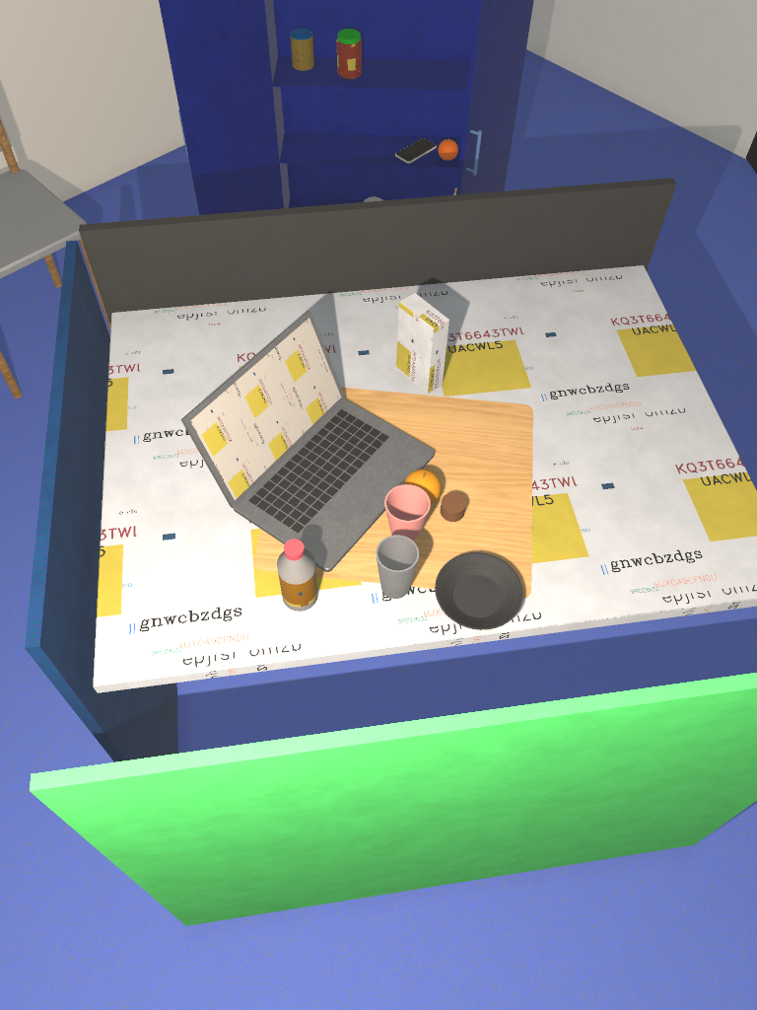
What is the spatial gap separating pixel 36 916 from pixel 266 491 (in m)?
1.152

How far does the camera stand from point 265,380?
1414mm

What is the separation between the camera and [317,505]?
1.433m

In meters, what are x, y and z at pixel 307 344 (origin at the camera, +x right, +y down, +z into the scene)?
(-0.127, -0.284, 1.467)

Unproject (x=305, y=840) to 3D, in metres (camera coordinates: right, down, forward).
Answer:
(-0.120, 0.550, 1.357)

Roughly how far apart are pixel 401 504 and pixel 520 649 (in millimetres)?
952

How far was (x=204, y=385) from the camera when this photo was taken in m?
1.608

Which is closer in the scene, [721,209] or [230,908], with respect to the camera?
[230,908]

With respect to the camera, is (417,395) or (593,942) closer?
(417,395)

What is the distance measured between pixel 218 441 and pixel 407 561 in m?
0.370

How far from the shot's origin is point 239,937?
1.811 meters

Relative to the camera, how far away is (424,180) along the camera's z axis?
10.586 ft

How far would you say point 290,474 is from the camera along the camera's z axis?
1.470 m

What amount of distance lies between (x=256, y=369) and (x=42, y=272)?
2044 mm

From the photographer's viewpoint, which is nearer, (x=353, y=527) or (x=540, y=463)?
(x=353, y=527)

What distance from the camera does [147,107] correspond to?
3290mm

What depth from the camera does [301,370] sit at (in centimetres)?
147.1
